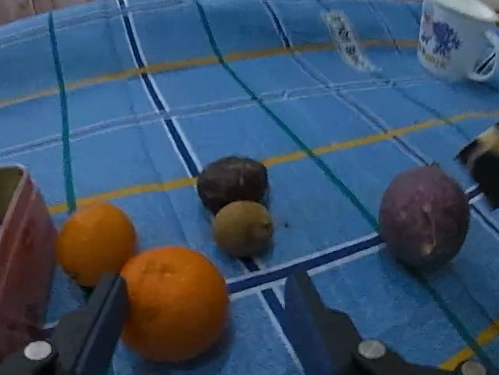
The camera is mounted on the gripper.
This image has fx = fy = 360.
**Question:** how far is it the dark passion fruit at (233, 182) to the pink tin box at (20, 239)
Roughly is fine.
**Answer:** Roughly 0.11 m in a straight line.

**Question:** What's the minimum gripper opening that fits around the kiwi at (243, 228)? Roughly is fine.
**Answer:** Best guess: 0.03 m.

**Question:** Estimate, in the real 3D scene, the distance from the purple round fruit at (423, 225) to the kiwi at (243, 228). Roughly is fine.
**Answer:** Around 0.08 m, point to point.

